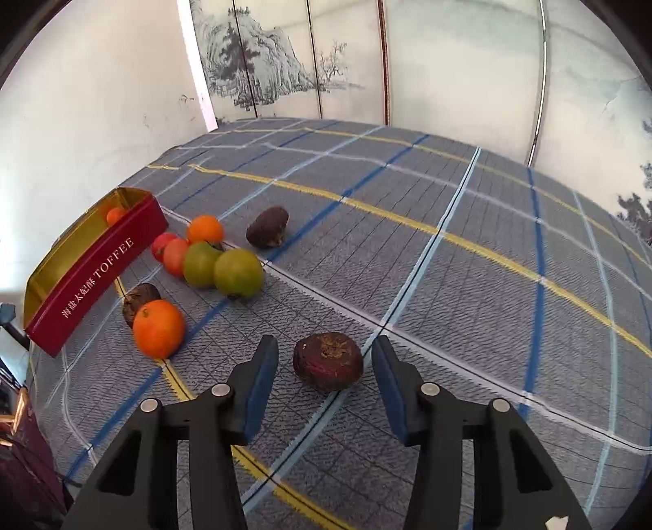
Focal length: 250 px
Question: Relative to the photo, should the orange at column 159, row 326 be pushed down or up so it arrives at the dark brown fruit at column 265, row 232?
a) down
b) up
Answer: b) up

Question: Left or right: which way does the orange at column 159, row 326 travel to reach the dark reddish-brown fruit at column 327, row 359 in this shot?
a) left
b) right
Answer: b) right

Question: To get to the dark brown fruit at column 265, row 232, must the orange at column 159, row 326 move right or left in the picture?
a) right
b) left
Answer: a) right

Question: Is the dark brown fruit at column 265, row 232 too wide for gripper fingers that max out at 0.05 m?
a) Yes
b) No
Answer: b) No

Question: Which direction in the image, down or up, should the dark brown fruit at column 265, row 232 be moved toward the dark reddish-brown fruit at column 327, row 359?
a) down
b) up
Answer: a) down

